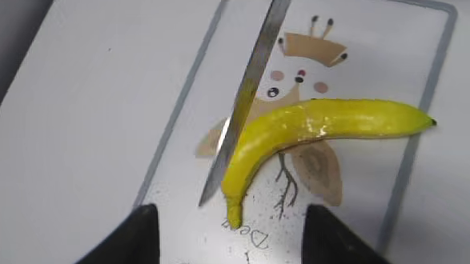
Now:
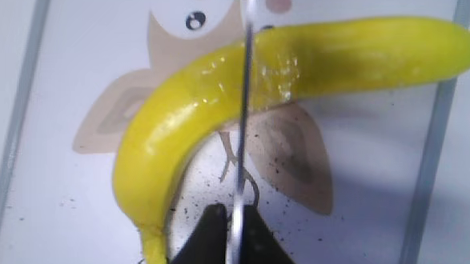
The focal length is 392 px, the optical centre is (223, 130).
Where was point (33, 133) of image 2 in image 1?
[173, 143]
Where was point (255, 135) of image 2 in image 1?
[299, 156]
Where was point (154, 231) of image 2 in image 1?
[235, 201]
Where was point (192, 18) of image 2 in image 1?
[271, 91]
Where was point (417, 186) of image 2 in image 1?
[392, 198]
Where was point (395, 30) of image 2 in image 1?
[379, 107]
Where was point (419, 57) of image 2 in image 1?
[391, 121]
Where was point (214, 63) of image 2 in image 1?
[281, 114]
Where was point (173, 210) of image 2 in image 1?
[246, 194]
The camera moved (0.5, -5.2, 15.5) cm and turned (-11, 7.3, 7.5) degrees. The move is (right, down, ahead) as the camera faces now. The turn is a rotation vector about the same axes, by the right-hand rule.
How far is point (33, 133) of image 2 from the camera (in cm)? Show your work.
In image 1: (173, 143)
Lens distortion: small
Without the rotation = (173, 143) rotated by (11, -7.3, -7.5) degrees = (117, 77)
Shift in x = 117 − 33 = 84 px
Pixels from centre = 117 − 223 = -106 px
Depth = (focal length × move right − pixels from centre × move ahead) / shift = (392 × 0.5 − (-106) × 15.5) / 84 = (196 − (-1643)) / 84 = 1839 / 84 = 21.9 cm
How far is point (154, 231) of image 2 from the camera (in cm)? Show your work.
In image 1: (235, 201)
Lens distortion: small
Without the rotation = (235, 201) rotated by (11, -7.3, -7.5) degrees = (189, 126)
Shift in y = 126 − 231 = -105 px
Pixels from centre = 126 − 130 = -4 px
Depth = (focal length × move down − pixels from centre × move ahead) / shift = (392 × (-5.2) − (-4) × 15.5) / (-105) = (-2038.4 − (-62)) / (-105) = -1976.4 / (-105) = 18.8 cm
